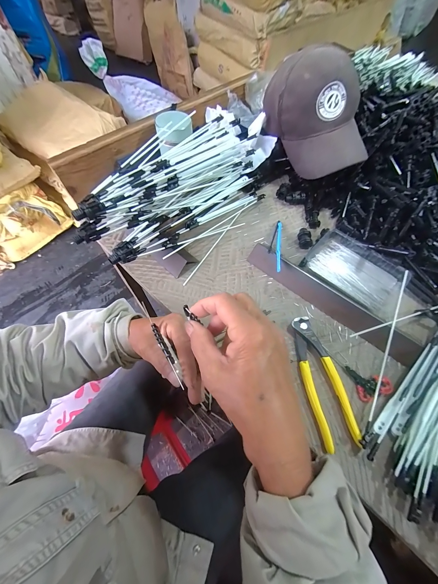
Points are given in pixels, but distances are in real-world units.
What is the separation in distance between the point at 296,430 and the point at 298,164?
1.571 feet

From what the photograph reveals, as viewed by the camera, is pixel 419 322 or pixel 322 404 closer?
pixel 322 404

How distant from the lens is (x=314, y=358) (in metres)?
0.332

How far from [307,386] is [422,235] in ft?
1.100

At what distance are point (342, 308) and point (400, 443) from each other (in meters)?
0.174

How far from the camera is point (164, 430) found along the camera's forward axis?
79.2 centimetres

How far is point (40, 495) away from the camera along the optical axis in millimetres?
190

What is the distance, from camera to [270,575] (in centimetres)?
13.8

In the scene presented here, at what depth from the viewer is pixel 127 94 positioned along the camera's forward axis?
187.0cm

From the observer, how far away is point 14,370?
27.4 centimetres

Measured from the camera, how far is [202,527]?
1.259 ft

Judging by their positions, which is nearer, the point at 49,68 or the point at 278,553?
the point at 278,553

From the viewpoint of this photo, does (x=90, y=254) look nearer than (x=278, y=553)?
No

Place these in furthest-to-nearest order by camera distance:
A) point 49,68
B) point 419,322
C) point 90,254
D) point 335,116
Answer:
point 49,68 → point 90,254 → point 335,116 → point 419,322

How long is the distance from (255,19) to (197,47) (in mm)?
644

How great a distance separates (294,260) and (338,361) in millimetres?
181

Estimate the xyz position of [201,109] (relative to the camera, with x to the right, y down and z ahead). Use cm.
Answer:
(-3.9, -39.5, 50.7)

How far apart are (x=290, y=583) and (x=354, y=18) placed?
1203 mm

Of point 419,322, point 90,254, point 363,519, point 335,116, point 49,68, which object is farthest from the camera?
point 49,68

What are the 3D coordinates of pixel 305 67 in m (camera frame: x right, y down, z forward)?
(0.152, -0.394, 0.411)

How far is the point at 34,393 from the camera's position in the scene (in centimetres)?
30.1

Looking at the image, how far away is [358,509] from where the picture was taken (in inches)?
6.80

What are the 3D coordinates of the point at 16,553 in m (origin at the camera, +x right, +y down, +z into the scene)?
(-0.129, 0.166, 0.149)
